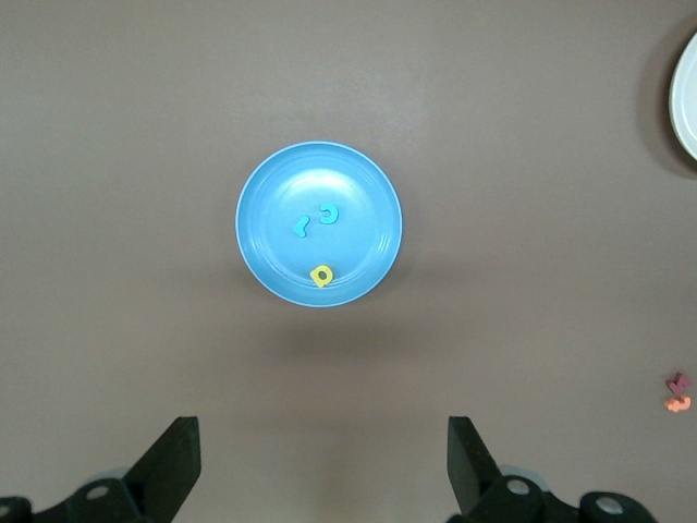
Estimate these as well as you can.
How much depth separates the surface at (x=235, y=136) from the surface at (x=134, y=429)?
7.9 cm
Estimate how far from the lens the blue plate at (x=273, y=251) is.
52.2 cm
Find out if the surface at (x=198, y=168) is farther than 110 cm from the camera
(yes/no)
no
